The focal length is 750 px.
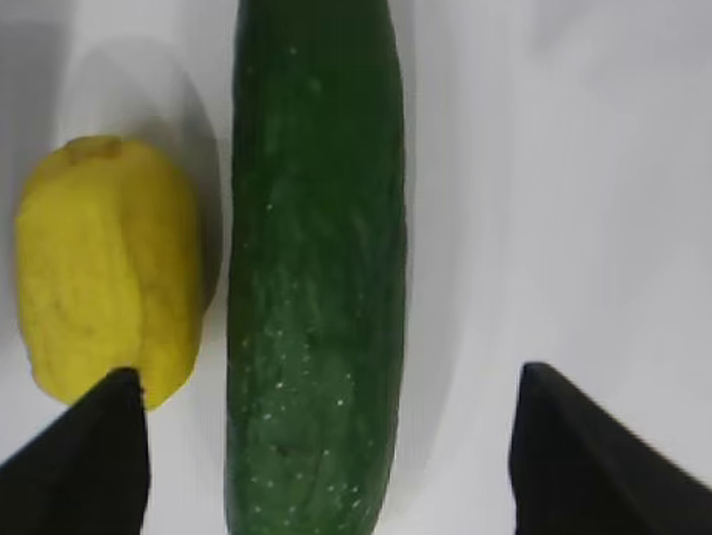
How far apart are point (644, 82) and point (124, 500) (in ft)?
0.509

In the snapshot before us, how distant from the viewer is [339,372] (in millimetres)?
187

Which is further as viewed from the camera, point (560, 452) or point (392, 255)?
point (392, 255)

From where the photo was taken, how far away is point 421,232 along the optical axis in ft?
0.687

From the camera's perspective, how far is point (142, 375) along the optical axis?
19.7 centimetres

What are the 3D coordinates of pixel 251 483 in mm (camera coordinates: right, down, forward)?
(-28, 58, 202)

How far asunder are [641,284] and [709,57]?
5.9cm

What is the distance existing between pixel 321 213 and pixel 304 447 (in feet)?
0.205

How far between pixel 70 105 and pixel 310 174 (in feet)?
0.288

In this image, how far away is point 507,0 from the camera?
19.0cm

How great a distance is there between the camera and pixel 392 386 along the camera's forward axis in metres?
0.197

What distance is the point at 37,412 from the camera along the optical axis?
24.8 cm

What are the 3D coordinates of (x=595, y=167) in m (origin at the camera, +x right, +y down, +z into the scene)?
(0.062, -0.026, 0.198)

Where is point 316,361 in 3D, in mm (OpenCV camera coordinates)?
(-10, 23, 186)

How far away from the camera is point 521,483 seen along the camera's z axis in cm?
11.7

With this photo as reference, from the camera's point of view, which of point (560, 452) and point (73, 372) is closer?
point (560, 452)

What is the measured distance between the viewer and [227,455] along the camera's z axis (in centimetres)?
21.1

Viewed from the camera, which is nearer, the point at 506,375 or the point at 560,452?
the point at 560,452

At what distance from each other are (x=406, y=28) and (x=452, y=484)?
0.133 metres

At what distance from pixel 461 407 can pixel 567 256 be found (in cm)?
5.4

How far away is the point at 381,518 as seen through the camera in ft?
0.783
